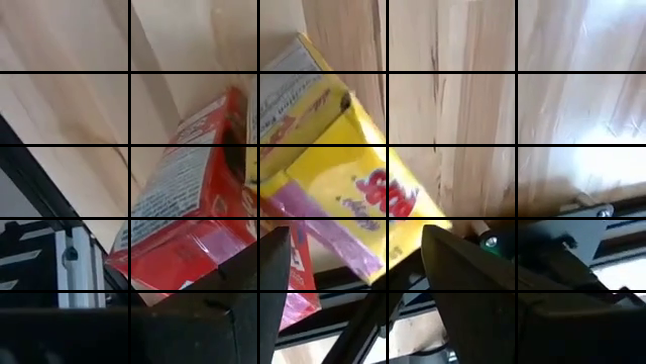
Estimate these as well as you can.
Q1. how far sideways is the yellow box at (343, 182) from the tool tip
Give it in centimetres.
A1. Left 0.6 cm.

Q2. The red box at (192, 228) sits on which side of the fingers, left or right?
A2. Left.

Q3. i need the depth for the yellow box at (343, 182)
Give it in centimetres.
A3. 10.3 cm.

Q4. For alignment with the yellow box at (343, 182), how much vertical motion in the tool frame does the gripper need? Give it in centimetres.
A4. Up 1.9 cm.

